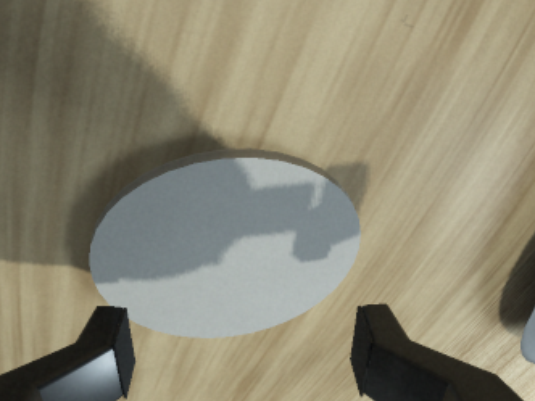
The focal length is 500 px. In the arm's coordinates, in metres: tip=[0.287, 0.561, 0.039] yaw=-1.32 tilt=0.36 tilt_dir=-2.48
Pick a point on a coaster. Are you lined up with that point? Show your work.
Coaster: pixel (224, 242)
Going straight down, the gripper lands at: (226, 252)
Error right in the picture ≈ 0.000 m
Error up in the picture ≈ 0.004 m
Picture right, in the arm's axes = (cos(yaw), sin(yaw)) = (cos(-1.32), sin(-1.32)) = (0.248, -0.969)
Picture up, in the arm's axes = (-sin(yaw), cos(yaw)) = (0.969, 0.248)
Move = error right · picture right + error up · picture up = 0.000 · (0.248, -0.969) + 0.004 · (0.969, 0.248) = (0.004, 0.001) m
New position = tip + move = (0.287, 0.561) + (0.004, 0.001) = (0.291, 0.562) m
Length of the move = √(0.004² + 0.001²) = 0.004 m
Lined up (within 0.02 m)? 0.004 < 0.02, so yes
